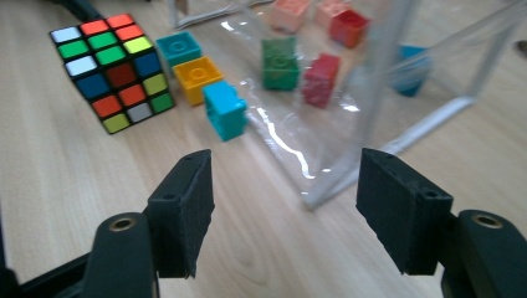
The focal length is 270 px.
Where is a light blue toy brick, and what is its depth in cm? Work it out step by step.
Position in the image: (225, 107)
Endpoints: (213, 84), (239, 135)
Size in pixels = √((239 − 213)² + (135 − 84)²) = 57 px
Physical size ≈ 4.3 cm
Depth = focal length × physical size / size in pixels = 270 × 4.3 / 57 = 20.4 cm
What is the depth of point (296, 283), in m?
0.157
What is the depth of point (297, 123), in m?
0.226
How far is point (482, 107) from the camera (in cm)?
25.1
